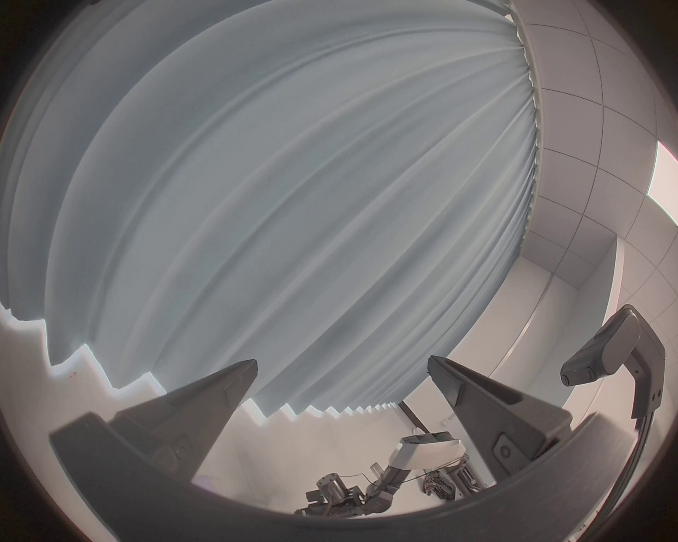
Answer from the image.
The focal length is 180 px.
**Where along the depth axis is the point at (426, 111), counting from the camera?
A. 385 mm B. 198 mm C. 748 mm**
A

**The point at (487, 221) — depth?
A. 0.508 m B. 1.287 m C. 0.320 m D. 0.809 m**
D

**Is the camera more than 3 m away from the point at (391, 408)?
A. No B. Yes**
A

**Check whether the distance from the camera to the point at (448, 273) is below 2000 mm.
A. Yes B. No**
A

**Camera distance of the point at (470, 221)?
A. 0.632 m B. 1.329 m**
A

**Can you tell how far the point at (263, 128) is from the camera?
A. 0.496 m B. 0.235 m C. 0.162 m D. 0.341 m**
B

